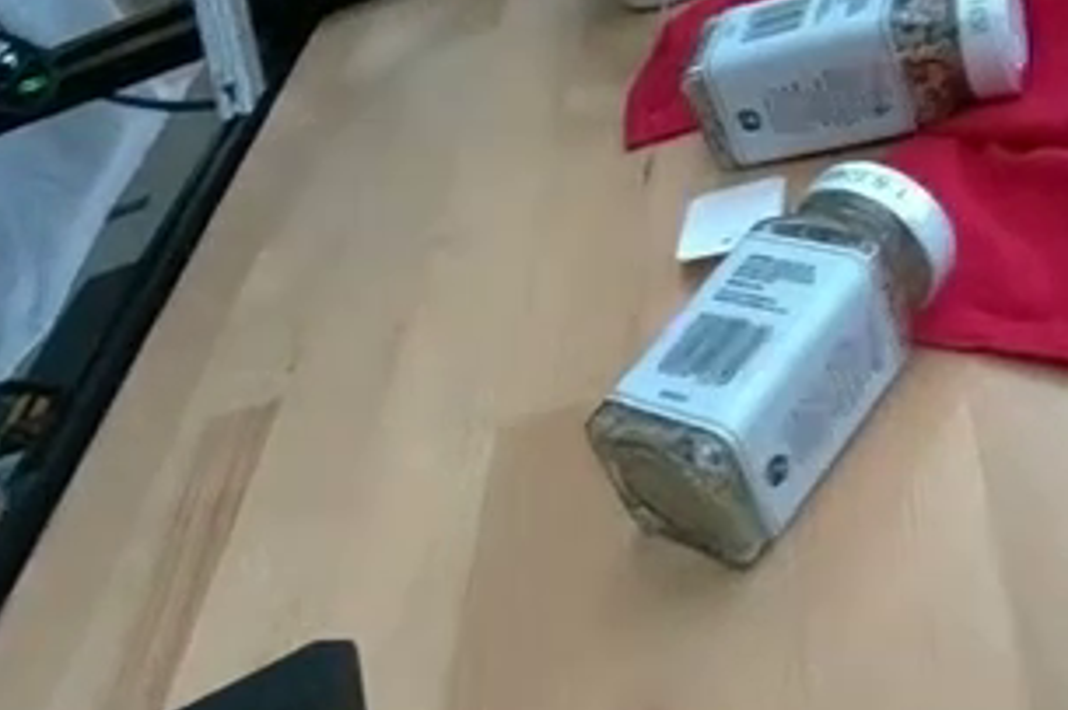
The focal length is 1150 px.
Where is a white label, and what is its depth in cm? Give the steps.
Position in the image: (807, 75)
Edge pixels: (713, 90), (891, 51)
Span in pixels = √((891 - 713)² + (90 - 51)²) = 182 px
Actual span ≈ 6.0 cm
Depth = focal length · actual span / span in pixels = 1150 · 6.0 / 182 = 37.9 cm
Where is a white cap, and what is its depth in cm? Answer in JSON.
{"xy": [992, 12], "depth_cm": 34.7}
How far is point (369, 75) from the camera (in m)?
0.596
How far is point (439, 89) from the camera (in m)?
0.550
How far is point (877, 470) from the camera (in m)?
0.292
